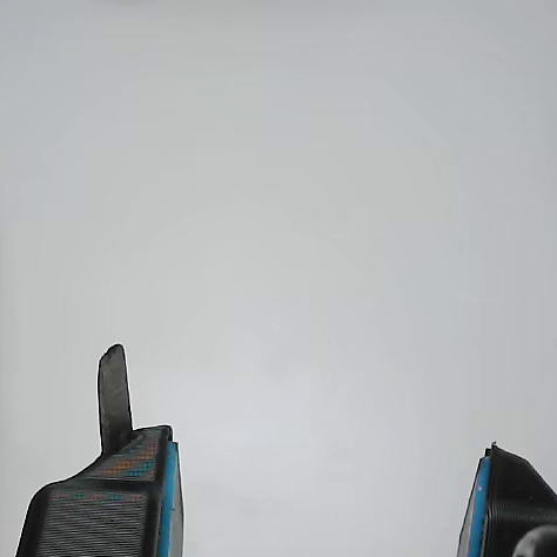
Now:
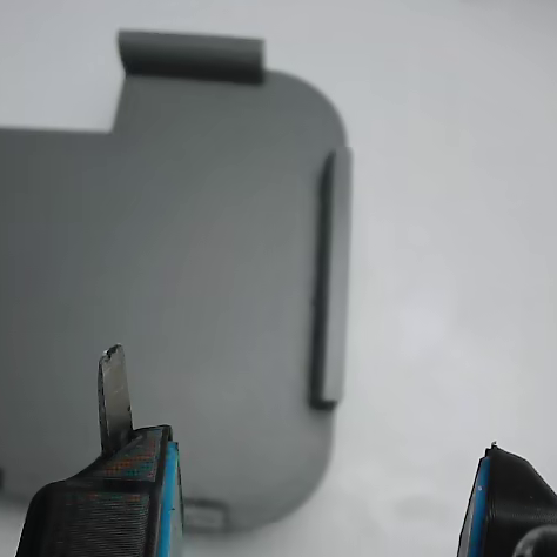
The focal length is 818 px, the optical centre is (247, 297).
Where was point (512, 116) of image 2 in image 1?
[170, 109]
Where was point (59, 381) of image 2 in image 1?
out of view
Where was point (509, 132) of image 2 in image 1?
[166, 124]
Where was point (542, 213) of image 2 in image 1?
[206, 195]
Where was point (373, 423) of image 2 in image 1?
[36, 443]
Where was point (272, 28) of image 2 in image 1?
out of view
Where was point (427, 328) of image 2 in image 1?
[82, 338]
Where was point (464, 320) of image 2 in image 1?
[122, 322]
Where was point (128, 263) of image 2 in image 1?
out of view
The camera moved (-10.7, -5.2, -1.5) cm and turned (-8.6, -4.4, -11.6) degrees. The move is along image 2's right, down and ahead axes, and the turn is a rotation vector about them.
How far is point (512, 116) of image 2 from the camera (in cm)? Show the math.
In image 1: (170, 109)
Lens distortion: too large to triangulate
Estimated depth ≈ 34.6 cm
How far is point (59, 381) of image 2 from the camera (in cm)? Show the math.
In image 1: out of view, so can't triangulate
Estimated depth ≈ 26.2 cm
